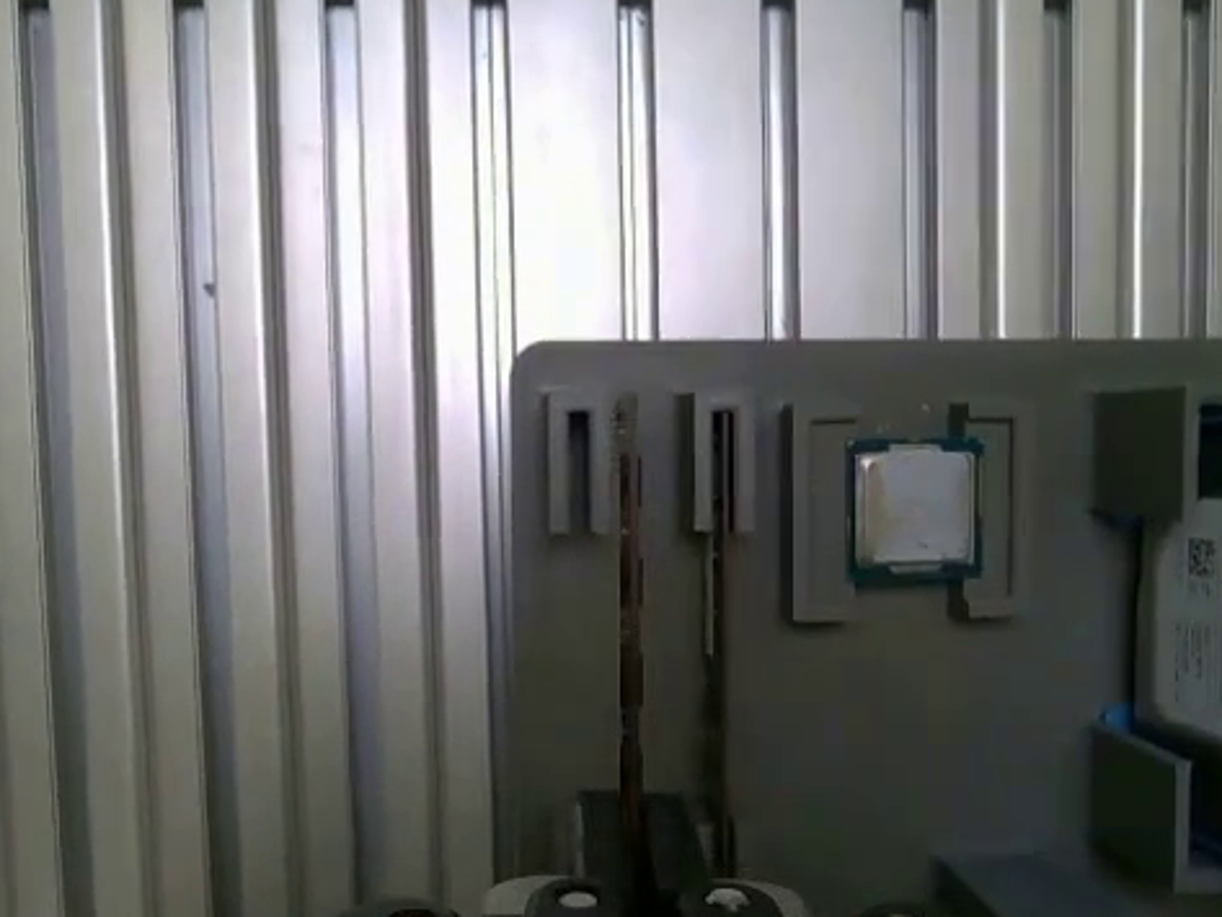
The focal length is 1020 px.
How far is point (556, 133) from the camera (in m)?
0.273
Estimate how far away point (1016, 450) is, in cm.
26.6
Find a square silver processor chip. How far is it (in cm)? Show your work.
Position in the image: (913, 489)
Edge pixels: (914, 445), (914, 569)
Apparent size = 569 − 445 = 124 px
Physical size ≈ 3.2 cm
Distance = focal length × physical size / apparent size = 1020 × 3.2 / 124 = 26.3 cm
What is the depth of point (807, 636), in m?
0.275
